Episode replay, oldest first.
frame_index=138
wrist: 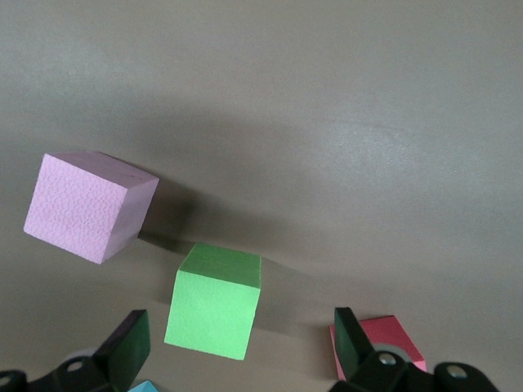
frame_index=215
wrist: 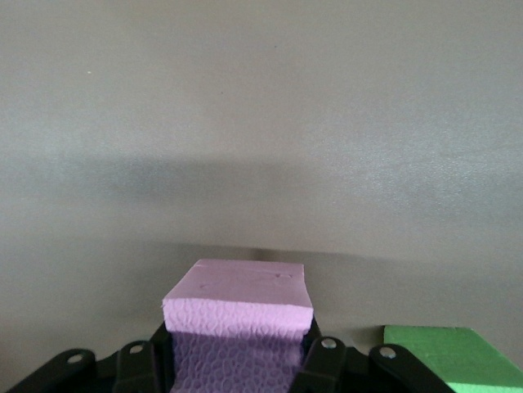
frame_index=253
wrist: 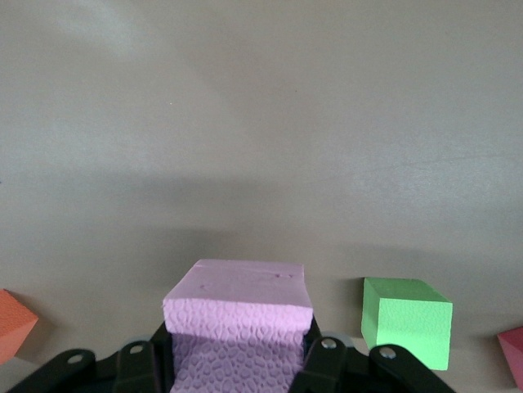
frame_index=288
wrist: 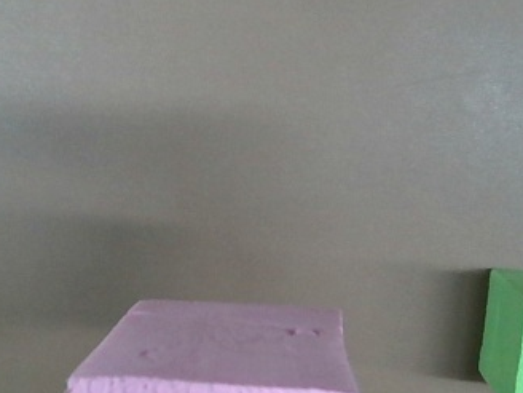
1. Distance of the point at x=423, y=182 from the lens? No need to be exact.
About 34 cm.
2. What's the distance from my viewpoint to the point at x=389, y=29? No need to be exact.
Estimated at 33 cm.
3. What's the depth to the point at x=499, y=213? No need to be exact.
34 cm from the camera.
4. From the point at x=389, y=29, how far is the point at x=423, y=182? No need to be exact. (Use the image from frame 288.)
I'd say 9 cm.
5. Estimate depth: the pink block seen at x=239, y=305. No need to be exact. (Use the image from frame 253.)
I'd estimate 13 cm.
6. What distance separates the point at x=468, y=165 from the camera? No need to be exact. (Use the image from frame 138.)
Approximately 25 cm.
